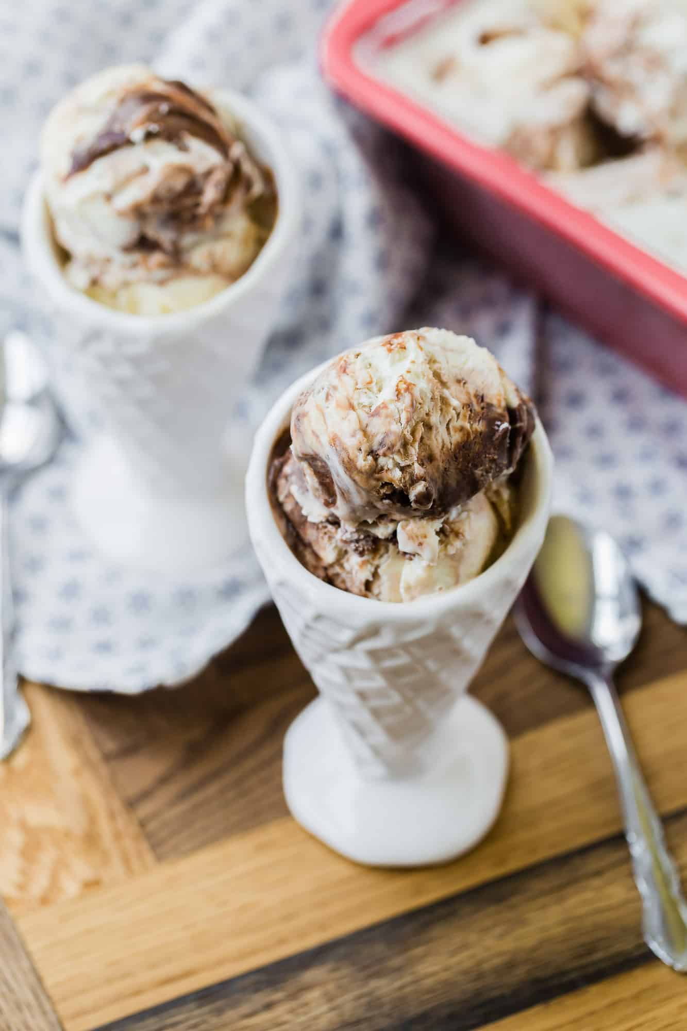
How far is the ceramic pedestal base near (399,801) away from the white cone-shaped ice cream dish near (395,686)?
8.8 centimetres
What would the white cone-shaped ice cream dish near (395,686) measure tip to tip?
13.9 centimetres
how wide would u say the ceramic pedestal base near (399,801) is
6.8 centimetres
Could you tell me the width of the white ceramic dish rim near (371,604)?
7.0 centimetres
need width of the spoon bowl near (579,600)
4.0 centimetres
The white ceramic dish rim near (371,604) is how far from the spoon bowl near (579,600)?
14.9 centimetres
